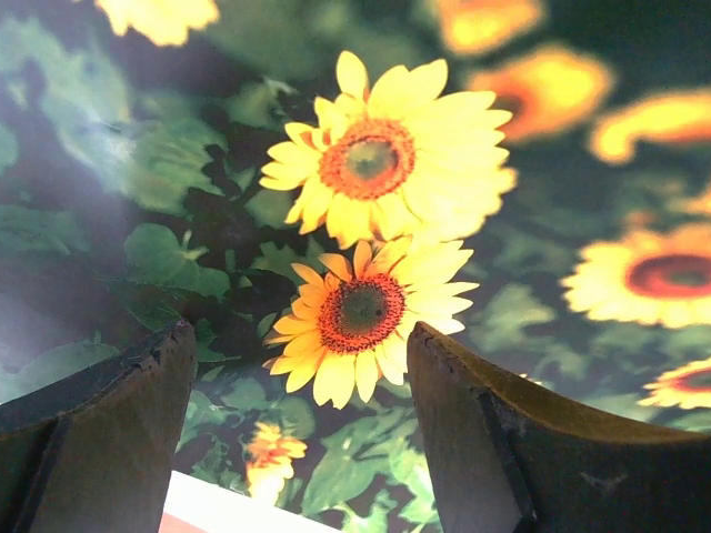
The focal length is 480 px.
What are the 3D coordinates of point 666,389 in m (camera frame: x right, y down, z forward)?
(0.122, 0.049, 0.201)

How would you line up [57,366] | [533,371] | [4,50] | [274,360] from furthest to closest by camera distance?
[533,371], [274,360], [57,366], [4,50]

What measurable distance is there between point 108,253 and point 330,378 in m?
0.086

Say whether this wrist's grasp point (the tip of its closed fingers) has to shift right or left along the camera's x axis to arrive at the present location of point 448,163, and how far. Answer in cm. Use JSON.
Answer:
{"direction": "right", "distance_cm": 4.3}

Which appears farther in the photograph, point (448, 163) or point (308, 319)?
point (308, 319)

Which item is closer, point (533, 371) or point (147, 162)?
point (147, 162)

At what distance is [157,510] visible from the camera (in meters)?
0.111

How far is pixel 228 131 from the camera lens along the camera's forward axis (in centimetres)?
12.8

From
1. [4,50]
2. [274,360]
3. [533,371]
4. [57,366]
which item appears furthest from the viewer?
[533,371]

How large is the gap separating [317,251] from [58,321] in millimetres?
79

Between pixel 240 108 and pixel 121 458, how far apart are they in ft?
0.295

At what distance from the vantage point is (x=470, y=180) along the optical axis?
13.9cm

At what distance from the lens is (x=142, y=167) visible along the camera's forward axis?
0.124m

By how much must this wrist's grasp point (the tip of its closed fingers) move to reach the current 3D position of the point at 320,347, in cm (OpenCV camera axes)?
(0.6, 0.8, 1.6)

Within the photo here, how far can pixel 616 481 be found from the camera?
54 mm

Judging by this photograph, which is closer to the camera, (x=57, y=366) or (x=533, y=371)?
(x=57, y=366)

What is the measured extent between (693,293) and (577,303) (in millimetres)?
34

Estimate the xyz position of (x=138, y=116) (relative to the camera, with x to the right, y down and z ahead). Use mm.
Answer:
(-56, -39, 119)

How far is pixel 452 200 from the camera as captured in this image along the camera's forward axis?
0.471ft

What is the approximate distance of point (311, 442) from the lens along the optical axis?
18.0 cm

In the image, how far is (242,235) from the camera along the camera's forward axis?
0.140 meters

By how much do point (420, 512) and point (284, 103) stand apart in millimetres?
182

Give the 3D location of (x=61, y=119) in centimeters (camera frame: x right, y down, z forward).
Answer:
(-7.4, -3.7, 11.3)

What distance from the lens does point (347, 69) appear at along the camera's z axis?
132mm

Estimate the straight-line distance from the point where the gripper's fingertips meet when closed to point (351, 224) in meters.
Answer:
0.036

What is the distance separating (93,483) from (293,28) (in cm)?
11.4

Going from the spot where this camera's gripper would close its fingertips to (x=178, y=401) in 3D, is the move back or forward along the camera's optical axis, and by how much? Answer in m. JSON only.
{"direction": "back", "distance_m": 0.018}
